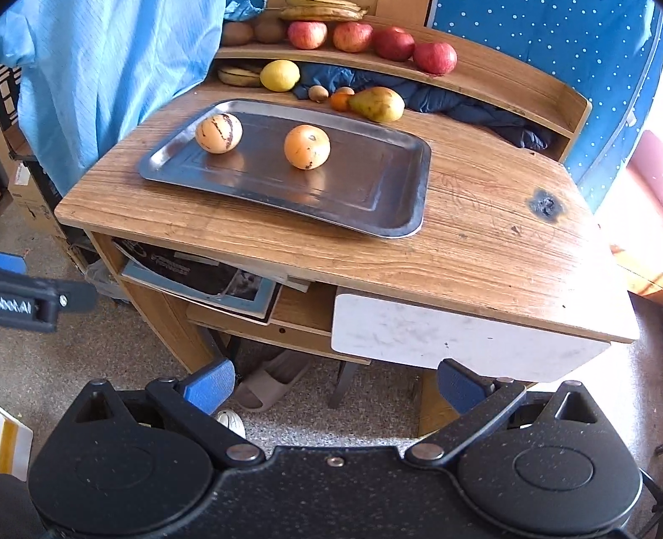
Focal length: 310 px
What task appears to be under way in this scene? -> The robot appears to be sorting or moving fruit on the desk.
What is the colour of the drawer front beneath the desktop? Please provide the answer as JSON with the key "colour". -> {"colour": "white"}
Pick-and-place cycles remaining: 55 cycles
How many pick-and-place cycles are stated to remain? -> 55 cycles
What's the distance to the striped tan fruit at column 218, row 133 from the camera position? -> 298 mm.
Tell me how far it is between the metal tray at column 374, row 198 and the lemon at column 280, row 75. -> Estimated: 292 mm.
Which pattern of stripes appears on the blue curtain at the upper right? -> The blue curtain at the upper right bears white dots rather than stripes.
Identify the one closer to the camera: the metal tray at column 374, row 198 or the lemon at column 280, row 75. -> Looks like the metal tray.
